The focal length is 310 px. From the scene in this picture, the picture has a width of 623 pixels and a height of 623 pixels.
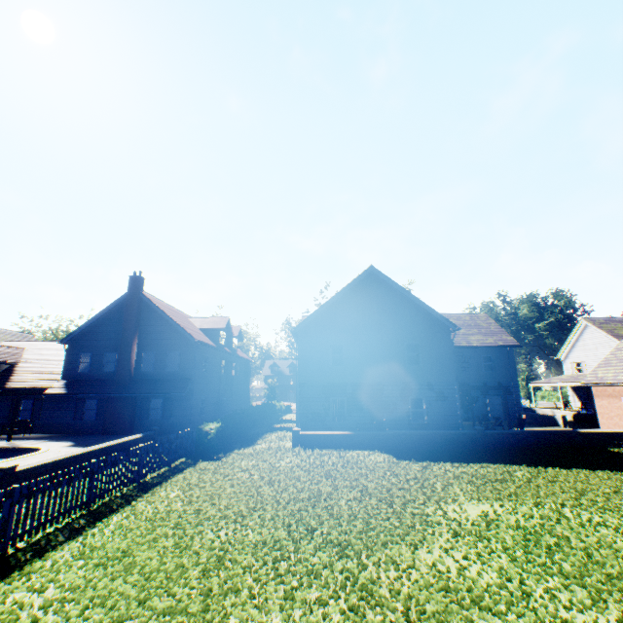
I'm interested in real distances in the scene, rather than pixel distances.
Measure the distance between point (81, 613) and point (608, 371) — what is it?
92.5ft

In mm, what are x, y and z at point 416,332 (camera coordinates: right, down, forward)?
(6997, 1399, 20828)

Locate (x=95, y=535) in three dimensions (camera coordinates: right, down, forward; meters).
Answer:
(-5.01, 5.21, 7.24)

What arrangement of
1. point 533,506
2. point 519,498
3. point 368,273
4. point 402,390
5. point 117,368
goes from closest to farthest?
point 533,506
point 519,498
point 402,390
point 368,273
point 117,368

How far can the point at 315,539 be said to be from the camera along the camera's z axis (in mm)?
6773

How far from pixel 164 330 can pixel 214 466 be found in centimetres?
1491

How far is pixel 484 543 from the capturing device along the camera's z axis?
21.5 ft

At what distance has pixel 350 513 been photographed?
821 cm

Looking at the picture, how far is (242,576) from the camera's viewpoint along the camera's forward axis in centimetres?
553

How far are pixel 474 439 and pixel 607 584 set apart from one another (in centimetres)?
1248

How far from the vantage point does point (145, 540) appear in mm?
6785

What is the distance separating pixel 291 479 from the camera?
435 inches

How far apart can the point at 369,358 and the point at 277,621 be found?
16607mm

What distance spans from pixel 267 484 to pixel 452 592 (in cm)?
691

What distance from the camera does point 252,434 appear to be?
73.7ft

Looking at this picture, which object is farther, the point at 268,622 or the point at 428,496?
the point at 428,496

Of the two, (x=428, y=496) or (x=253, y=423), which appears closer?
(x=428, y=496)

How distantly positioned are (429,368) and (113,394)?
2214 centimetres

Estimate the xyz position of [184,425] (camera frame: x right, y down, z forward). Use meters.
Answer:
(-9.44, 8.50, 23.14)

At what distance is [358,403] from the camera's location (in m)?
19.9

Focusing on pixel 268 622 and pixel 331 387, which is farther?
pixel 331 387

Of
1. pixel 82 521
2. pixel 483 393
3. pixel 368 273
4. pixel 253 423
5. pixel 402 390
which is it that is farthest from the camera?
pixel 483 393

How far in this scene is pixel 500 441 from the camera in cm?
1677
